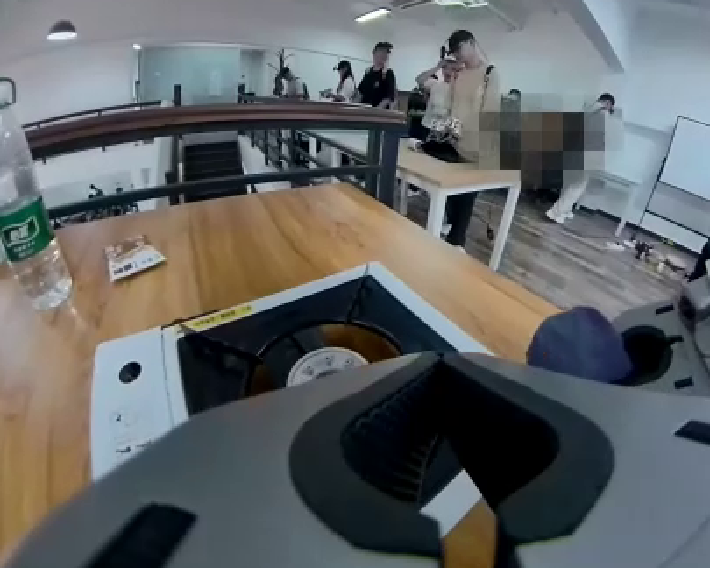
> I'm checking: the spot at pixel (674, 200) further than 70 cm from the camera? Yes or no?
yes
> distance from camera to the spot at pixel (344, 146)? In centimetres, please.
135 cm
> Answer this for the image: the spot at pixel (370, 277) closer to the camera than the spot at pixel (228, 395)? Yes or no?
no
